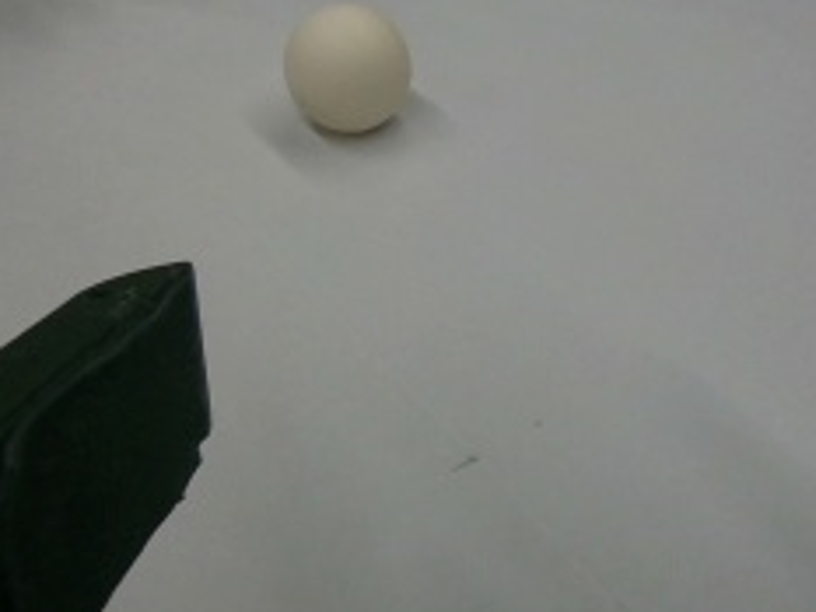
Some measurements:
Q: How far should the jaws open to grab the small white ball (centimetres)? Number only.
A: 3.9
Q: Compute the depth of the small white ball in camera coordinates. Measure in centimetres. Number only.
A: 22.7
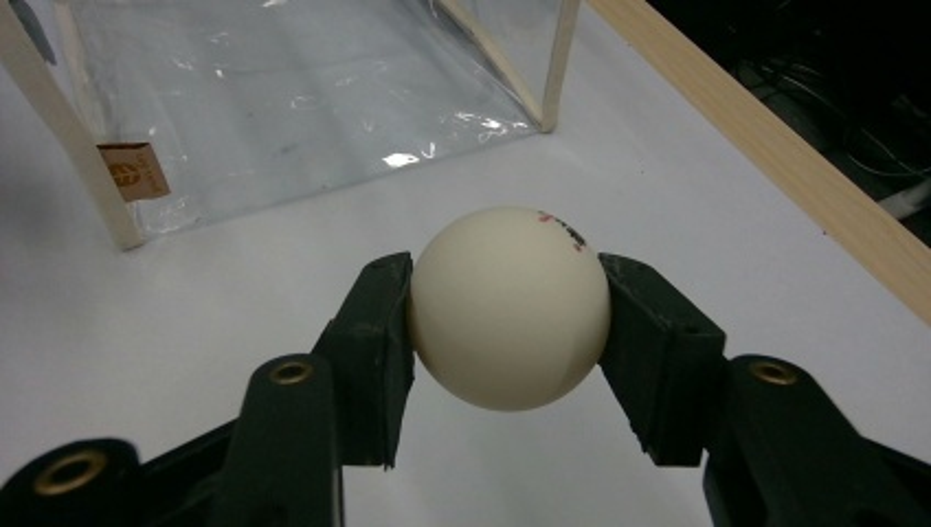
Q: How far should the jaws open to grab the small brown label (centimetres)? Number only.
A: 2.0
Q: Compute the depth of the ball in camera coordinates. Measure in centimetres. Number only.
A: 7.8
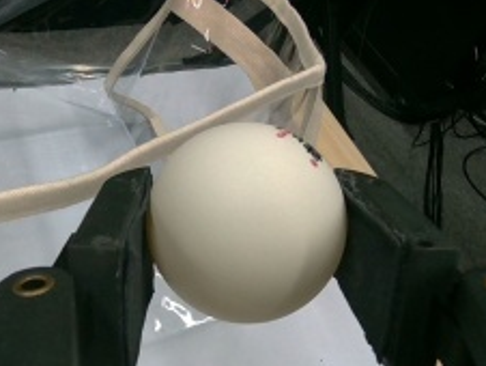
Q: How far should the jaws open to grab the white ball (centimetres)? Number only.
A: 3.7
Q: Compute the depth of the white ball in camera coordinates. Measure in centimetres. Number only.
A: 8.3
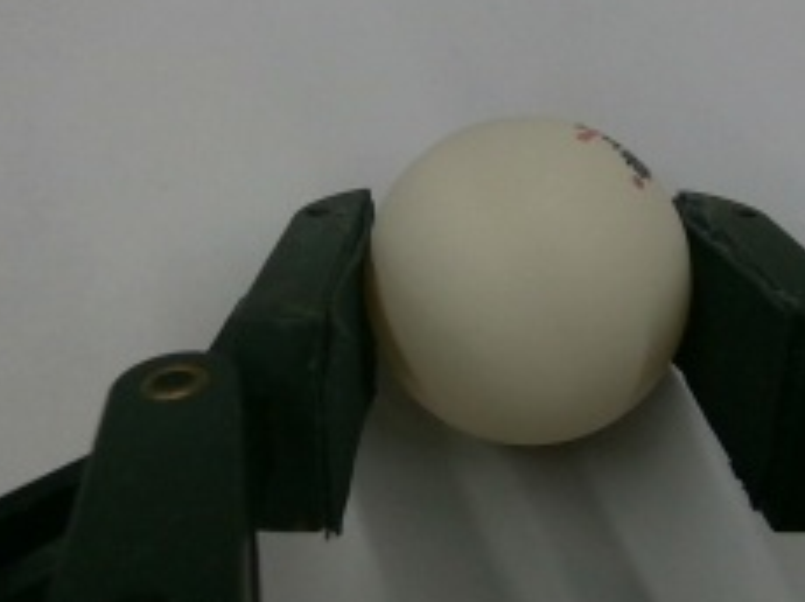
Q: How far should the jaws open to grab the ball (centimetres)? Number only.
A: 3.5
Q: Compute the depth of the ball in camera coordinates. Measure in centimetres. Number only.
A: 7.6
